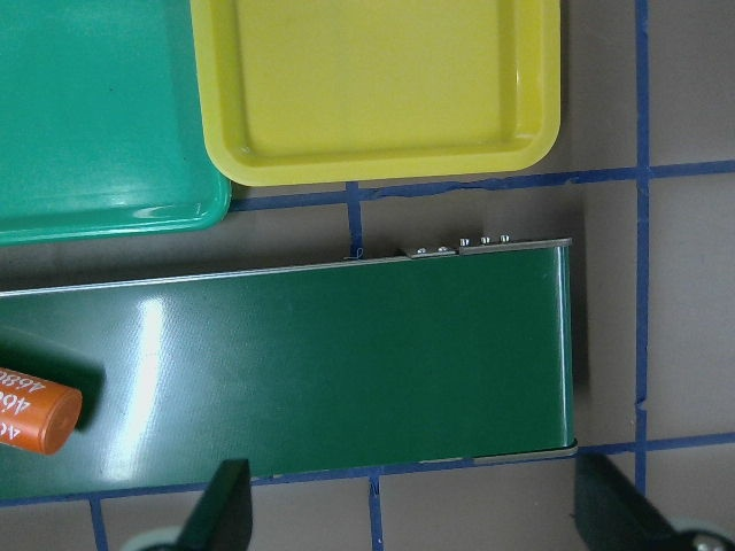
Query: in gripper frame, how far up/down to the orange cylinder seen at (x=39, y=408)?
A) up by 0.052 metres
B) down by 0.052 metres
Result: B
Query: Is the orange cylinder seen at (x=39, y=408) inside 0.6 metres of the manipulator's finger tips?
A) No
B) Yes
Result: B
